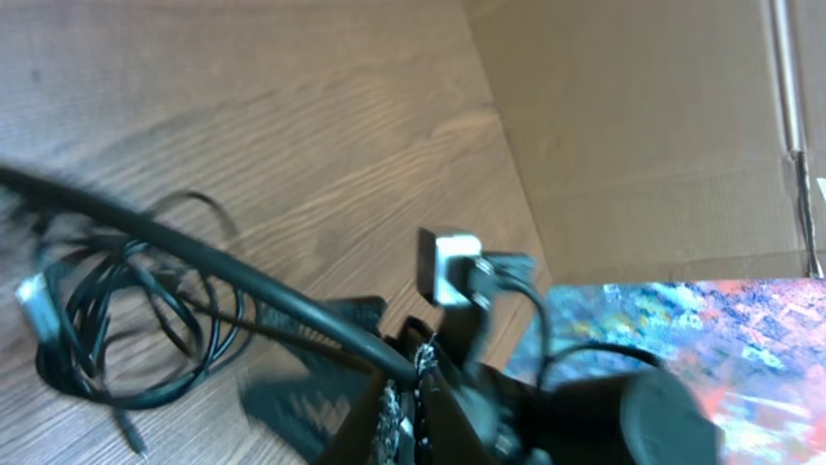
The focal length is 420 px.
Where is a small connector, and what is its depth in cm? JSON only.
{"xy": [35, 301], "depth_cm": 28.3}
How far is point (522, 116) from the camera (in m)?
0.835
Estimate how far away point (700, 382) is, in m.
0.904
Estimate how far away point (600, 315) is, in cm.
96.1
